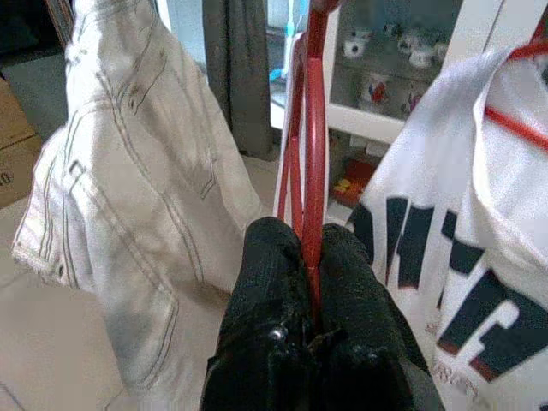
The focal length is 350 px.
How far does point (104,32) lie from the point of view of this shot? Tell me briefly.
Looking through the camera, point (104,32) is about 27 cm away.
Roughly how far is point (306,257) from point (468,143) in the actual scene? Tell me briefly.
Between point (306,257) and point (468,143), the distance is 23 cm.
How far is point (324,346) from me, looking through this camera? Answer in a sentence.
The distance between the camera and point (324,346) comes out to 6 cm.
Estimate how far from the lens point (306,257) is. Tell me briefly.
The camera sees point (306,257) at a depth of 8 cm.
